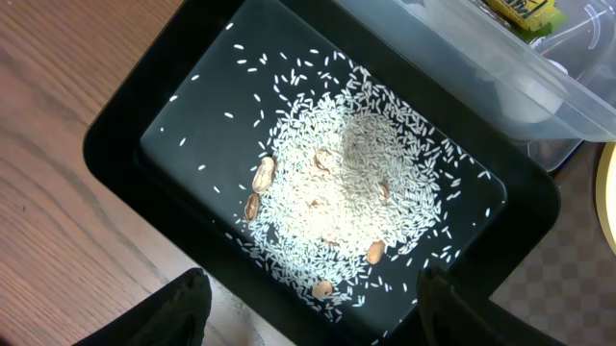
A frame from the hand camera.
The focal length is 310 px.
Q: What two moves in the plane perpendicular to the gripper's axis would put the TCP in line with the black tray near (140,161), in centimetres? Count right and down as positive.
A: [-13.4, 2.7]
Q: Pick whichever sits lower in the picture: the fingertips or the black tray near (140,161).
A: the fingertips
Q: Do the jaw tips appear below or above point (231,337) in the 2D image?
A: above
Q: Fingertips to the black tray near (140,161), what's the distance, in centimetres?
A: 20.5
